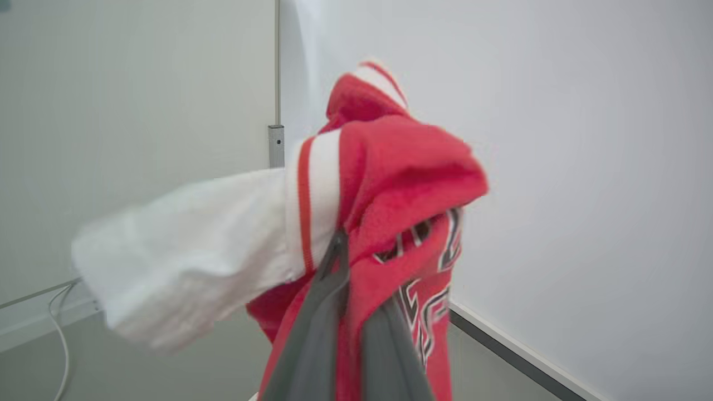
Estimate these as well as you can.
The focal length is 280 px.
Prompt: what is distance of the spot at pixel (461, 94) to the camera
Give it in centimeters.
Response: 47.3 cm

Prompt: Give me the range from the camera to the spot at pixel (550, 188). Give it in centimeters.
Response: 41.0 cm

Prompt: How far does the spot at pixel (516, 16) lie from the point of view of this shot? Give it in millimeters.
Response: 385 mm

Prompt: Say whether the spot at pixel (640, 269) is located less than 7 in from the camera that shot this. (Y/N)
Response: N

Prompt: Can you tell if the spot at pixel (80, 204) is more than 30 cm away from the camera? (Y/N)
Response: Y

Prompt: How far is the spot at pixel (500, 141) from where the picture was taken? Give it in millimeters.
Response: 445 mm

